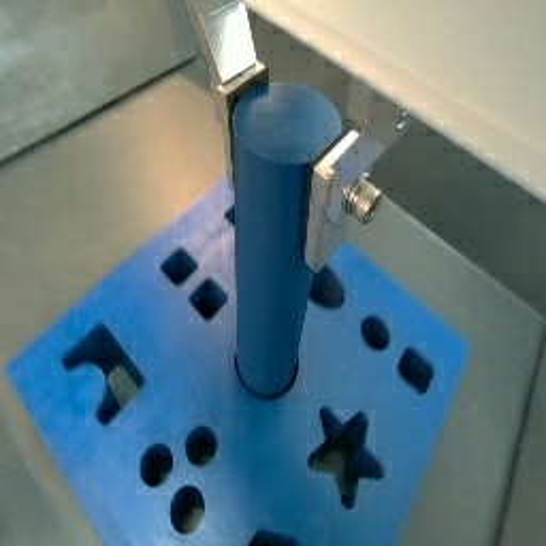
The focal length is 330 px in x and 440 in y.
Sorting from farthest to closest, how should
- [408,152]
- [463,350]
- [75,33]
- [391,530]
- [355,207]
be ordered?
[75,33] → [408,152] → [463,350] → [391,530] → [355,207]

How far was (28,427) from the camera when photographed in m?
0.240

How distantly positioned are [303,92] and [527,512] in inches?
10.32

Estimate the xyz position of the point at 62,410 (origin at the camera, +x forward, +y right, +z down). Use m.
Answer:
(0.199, -0.123, 0.063)

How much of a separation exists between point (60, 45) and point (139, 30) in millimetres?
102

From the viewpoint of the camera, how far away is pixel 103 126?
1.344 ft

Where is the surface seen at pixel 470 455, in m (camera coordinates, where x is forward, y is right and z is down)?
(0.258, 0.159, 0.107)

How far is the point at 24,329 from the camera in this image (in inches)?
10.86

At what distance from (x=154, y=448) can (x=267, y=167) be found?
0.507ft

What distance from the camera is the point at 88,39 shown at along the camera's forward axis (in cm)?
41.4

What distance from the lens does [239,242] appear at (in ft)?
0.452

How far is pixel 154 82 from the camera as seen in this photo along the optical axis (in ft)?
1.523

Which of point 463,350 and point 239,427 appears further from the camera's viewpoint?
point 463,350

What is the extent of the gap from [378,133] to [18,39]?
44.5 cm

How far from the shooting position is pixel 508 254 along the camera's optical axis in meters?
0.332

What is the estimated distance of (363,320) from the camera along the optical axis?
0.823 feet

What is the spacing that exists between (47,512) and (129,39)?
0.422 m

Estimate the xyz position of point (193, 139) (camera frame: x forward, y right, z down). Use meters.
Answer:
(0.412, -0.092, -0.124)

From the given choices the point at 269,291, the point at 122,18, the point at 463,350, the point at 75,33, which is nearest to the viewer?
the point at 269,291

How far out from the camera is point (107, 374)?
260 millimetres

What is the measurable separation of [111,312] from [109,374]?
0.164 ft

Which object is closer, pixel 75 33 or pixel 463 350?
pixel 463 350

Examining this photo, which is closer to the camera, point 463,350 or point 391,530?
point 391,530
